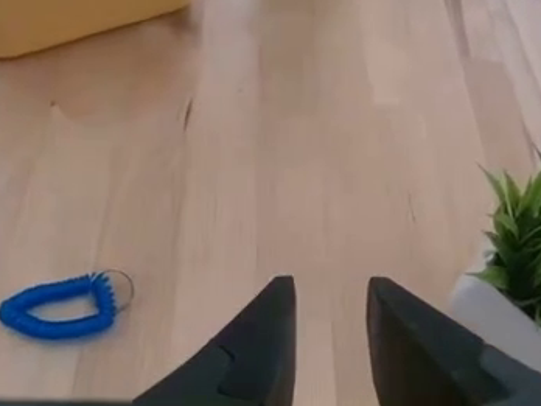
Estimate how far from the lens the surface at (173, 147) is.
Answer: The surface at (173, 147) sits about 34.4 centimetres away.
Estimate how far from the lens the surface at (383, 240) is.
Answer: The surface at (383, 240) sits about 34.3 centimetres away.
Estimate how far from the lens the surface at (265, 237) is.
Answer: The surface at (265, 237) sits about 32.4 centimetres away.
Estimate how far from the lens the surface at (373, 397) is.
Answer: The surface at (373, 397) sits about 28.4 centimetres away.
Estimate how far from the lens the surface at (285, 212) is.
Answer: The surface at (285, 212) sits about 33.7 centimetres away.
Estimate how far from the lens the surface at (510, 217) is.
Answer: The surface at (510, 217) sits about 24.3 centimetres away.
